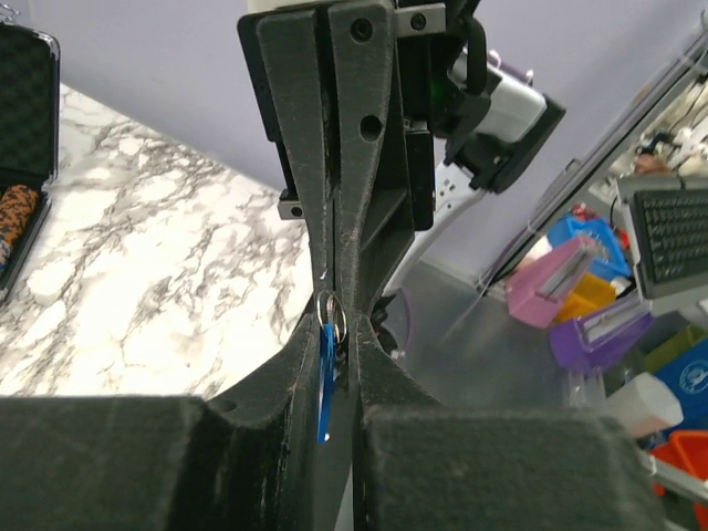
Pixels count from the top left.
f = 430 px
[request] Give me the direct distance from the surface at (675, 264) to the surface at (154, 335).
a) 47.1 cm
b) 73.2 cm
c) 30.3 cm
[reply] b)
[request] Give me the direct distance from the surface at (81, 267) to the surface at (344, 506).
a) 49.5 cm
b) 81.0 cm
[reply] a)
[request] Give me the direct distance from the surface at (282, 82) to the surface at (562, 178).
a) 226.0 cm
b) 71.4 cm
c) 127.0 cm
d) 40.1 cm
[reply] b)
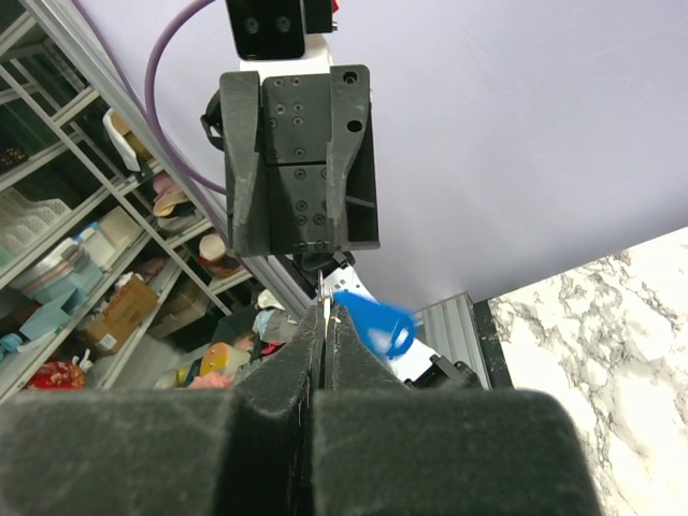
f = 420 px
[request] Give me the direct distance from the surface at (101, 298) to the surface at (356, 448).
a) 247.9 cm
b) 163.6 cm
[reply] a)
[request] Give me the direct distance from the surface at (361, 138) to the surface at (646, 234).
a) 71.7 cm
b) 122.6 cm
[reply] a)
[request] Give me the direct distance from the surface at (404, 60) to the surface at (99, 31).
a) 123.9 cm
b) 60.5 cm
c) 86.6 cm
d) 42.3 cm
[reply] d)
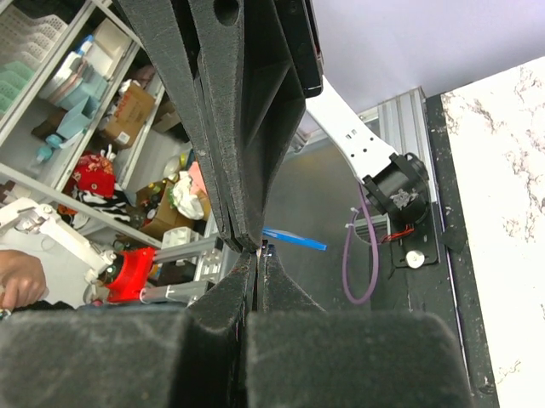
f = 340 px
[request] Give me the direct distance from the surface at (114, 81) to the surface at (218, 27).
a) 240.5 cm
b) 125.3 cm
[reply] a)
[request] Give me the direct distance from the surface at (152, 161) to the surface at (171, 150).
a) 63.5 cm
b) 39.4 cm
c) 15.2 cm
d) 24.5 cm
[reply] d)
[request] Give me the direct distance from the surface at (174, 215) to the surface at (489, 239).
a) 118.3 cm
b) 307.6 cm
c) 73.4 cm
d) 190.8 cm
[reply] d)
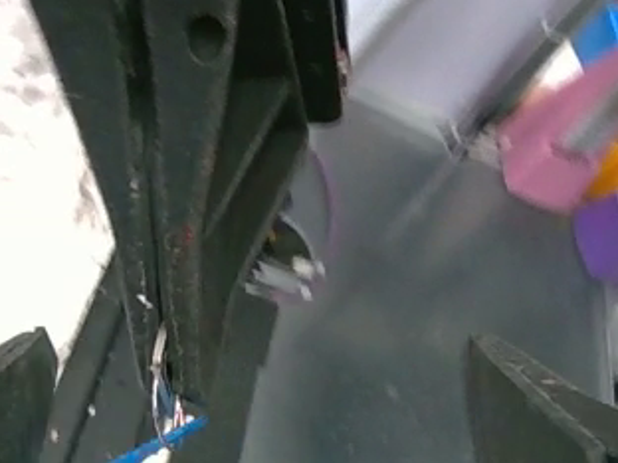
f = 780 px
[request] Give me the direct distance from the surface at (147, 72) to the surface at (420, 388).
a) 28.9 cm
b) 41.5 cm
c) 59.7 cm
d) 20.1 cm
[reply] c)
[request] Give me the direct distance from the surface at (262, 396) to the surface at (412, 309).
a) 19.8 cm
b) 10.9 cm
[reply] a)
[request] Give me the direct distance from the surface at (605, 418) to the surface at (535, 256).
a) 275.5 cm
b) 44.4 cm
c) 149.9 cm
d) 81.6 cm
[reply] d)
